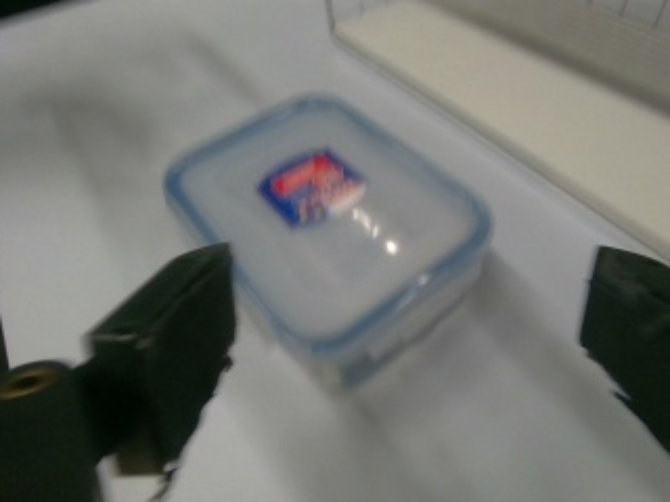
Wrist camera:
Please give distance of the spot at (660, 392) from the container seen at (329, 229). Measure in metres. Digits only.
0.114
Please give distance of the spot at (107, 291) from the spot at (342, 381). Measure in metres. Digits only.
0.125
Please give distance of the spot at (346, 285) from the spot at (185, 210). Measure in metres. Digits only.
0.076
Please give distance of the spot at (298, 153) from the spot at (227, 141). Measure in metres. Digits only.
0.037
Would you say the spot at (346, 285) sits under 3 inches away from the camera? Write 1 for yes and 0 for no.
0
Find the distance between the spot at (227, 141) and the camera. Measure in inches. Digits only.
8.2
